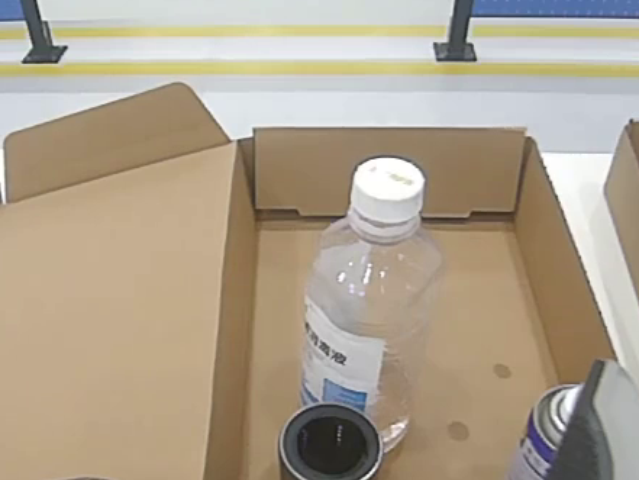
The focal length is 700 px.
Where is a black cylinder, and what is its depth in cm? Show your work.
Pixel: (326, 460)
Endpoints: (278, 459), (383, 459)
Apparent span = 383 − 278 = 105 px
Physical span ≈ 5.0 cm
Depth = focal length × physical span / apparent span = 700 × 5.0 / 105 = 33.3 cm
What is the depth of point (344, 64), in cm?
231.0
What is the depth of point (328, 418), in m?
0.349
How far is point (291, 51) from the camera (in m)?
2.374
